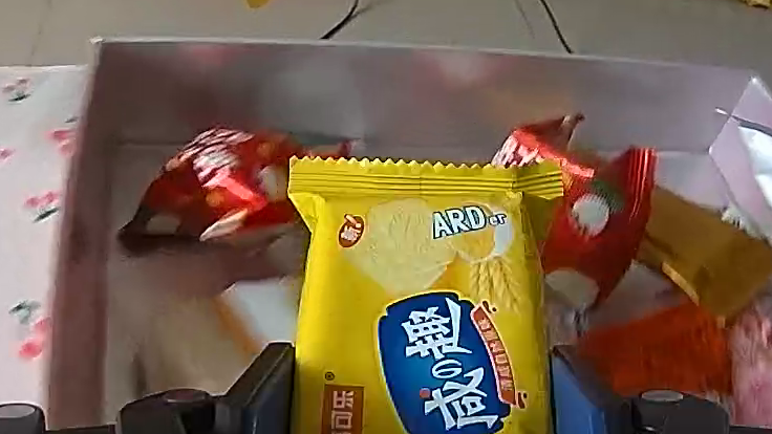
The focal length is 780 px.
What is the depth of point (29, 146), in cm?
25.0
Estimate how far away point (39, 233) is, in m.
0.226
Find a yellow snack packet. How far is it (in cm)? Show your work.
Pixel: (419, 341)
Opposite edges: (296, 344), (545, 344)
Span in the image = 545 - 296 = 249 px
Actual span ≈ 4.8 cm
Depth = focal length · actual span / span in the image = 780 · 4.8 / 249 = 15.0 cm
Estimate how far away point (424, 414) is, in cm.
13.7
